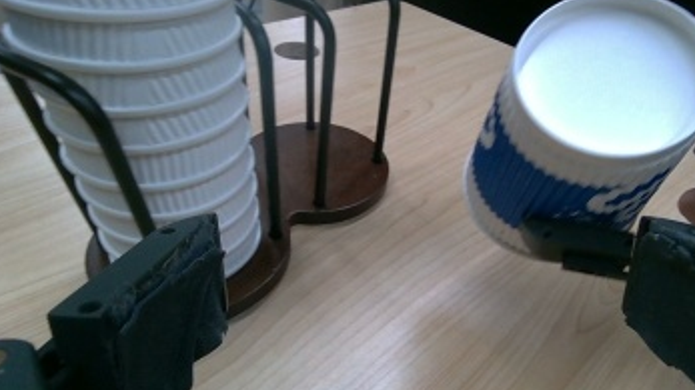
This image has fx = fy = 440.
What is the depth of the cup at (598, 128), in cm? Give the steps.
Actual span ≈ 5.9 cm
Endpoints: (501, 83), (675, 165)
Span in the image = sqrt((675 - 501)^2 + (165 - 83)^2) = 192 px
Distance from the camera = focal length * actual span / span in the image = 440 * 5.9 / 192 = 13.5 cm
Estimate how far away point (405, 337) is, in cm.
22.4
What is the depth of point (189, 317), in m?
0.077
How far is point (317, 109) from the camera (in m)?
0.387
